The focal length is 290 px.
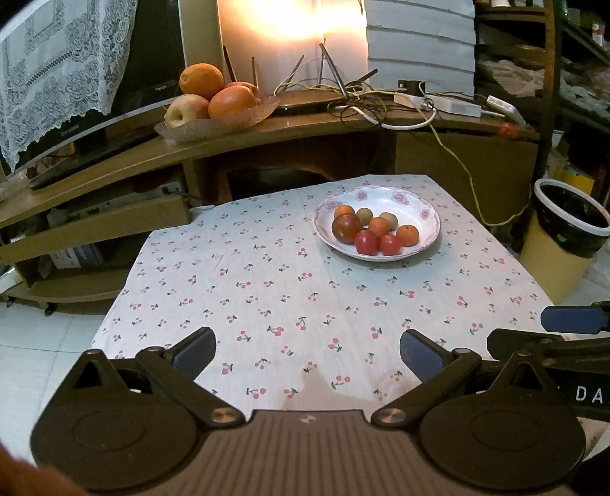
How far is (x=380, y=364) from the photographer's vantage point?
0.837 ft

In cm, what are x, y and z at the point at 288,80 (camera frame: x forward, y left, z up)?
(65.2, 5.0, 49.9)

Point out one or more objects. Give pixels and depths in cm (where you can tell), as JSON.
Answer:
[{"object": "yellow bin", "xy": [564, 247]}, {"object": "desk", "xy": [228, 290], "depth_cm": 35.2}, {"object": "small fruits", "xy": [375, 229], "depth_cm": 36.3}, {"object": "brown wooden shelf", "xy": [305, 134], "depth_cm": 46.6}, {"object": "plate", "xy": [427, 213], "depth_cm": 39.0}]

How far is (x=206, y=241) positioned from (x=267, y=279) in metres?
0.15

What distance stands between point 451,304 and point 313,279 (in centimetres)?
17.1

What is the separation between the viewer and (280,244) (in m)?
0.41

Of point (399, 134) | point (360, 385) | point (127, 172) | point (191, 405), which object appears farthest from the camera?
point (399, 134)

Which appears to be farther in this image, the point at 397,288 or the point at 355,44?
the point at 355,44

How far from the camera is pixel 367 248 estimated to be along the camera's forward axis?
34.7 centimetres

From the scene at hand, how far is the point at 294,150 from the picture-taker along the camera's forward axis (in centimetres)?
56.7

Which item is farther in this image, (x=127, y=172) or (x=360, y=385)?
(x=127, y=172)

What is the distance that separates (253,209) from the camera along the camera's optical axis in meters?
0.50

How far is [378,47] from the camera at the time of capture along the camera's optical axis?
2.061 feet

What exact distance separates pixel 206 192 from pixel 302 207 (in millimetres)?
204

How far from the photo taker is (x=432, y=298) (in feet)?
1.01

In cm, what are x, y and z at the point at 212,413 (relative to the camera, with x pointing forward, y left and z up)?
(6.1, 2.4, -3.7)

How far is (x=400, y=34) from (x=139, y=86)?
0.73m

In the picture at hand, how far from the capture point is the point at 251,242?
0.42 meters
